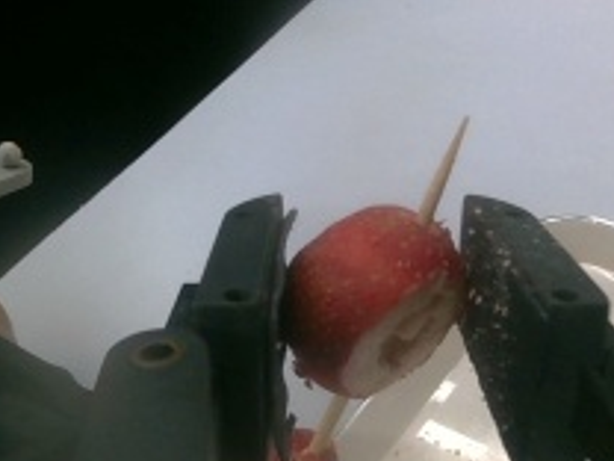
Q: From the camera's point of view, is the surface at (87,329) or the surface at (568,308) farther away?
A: surface at (87,329)
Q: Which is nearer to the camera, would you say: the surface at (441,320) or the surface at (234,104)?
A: surface at (441,320)
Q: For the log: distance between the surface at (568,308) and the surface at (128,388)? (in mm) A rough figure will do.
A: 47
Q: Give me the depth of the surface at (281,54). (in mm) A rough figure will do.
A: 502
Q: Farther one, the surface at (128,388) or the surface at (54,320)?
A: surface at (54,320)
